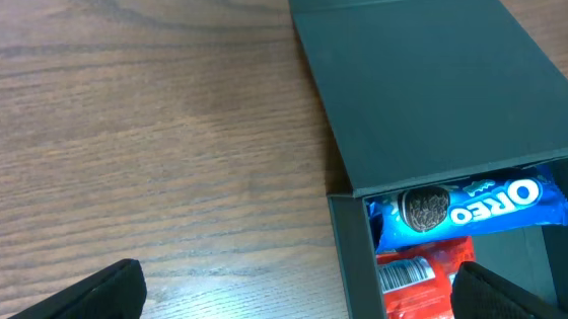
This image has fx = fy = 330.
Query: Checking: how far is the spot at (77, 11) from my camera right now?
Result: 27.7 centimeters
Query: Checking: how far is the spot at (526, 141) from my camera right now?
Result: 22.0 centimeters
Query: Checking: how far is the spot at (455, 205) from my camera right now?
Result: 24.8 centimeters
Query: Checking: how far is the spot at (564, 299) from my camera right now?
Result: 28.9 centimeters
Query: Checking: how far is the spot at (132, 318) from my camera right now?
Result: 9.1 centimeters
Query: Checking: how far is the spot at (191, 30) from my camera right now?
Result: 28.5 centimeters
